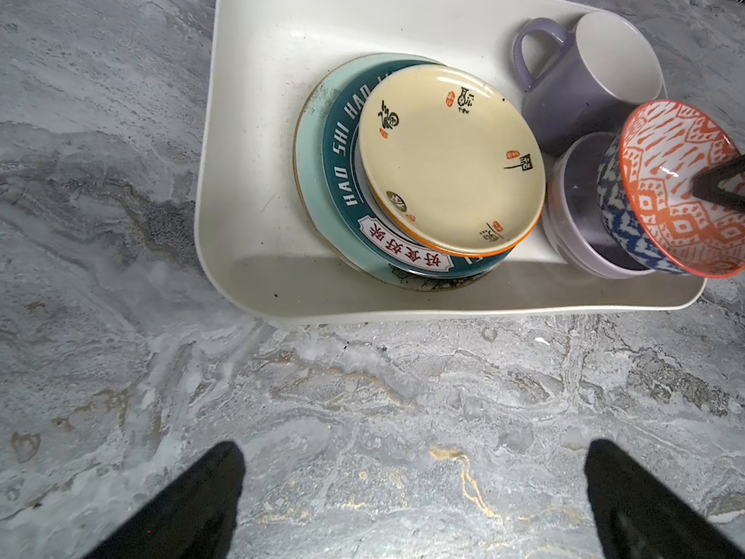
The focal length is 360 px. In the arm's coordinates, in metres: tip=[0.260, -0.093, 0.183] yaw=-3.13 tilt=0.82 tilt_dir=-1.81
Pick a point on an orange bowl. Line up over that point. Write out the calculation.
Orange bowl: pixel (664, 218)
Going straight down, the gripper lands at: (349, 418)
Offset right in the image ≈ 0.238 m
Offset up in the image ≈ 0.140 m
Image right, in the arm's axes = (cos(yaw), sin(yaw)) = (cos(-3.13), sin(-3.13)) = (-1.000, -0.012)
Image up, in the arm's axes = (-sin(yaw), cos(yaw)) = (0.012, -1.000)
Move = offset right · image right + offset up · image up = 0.238 · (-1.000, -0.012) + 0.140 · (0.012, -1.000) = (-0.236, -0.143) m
Target = tip + move = (0.260, -0.093) + (-0.236, -0.143) = (0.024, -0.236) m
Distance to move = √((-0.236)² + (-0.143)²) = 0.276 m
Lined up before moving (within 0.02 m)? 0.276 ≥ 0.02, so no
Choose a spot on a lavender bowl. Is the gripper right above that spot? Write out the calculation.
Lavender bowl: pixel (579, 207)
Going straight down, the gripper lands at: (349, 418)
Offset right in the image ≈ 0.167 m
Offset up in the image ≈ 0.146 m
Image right, in the arm's axes = (cos(yaw), sin(yaw)) = (cos(-3.13), sin(-3.13)) = (-1.000, -0.012)
Image up, in the arm's axes = (-sin(yaw), cos(yaw)) = (0.012, -1.000)
Move = offset right · image right + offset up · image up = 0.167 · (-1.000, -0.012) + 0.146 · (0.012, -1.000) = (-0.165, -0.148) m
Target = tip + move = (0.260, -0.093) + (-0.165, -0.148) = (0.095, -0.241) m
Distance to move = √((-0.165)² + (-0.148)²) = 0.222 m
Lined up (within 0.02 m)? 0.222 ≥ 0.02, so no
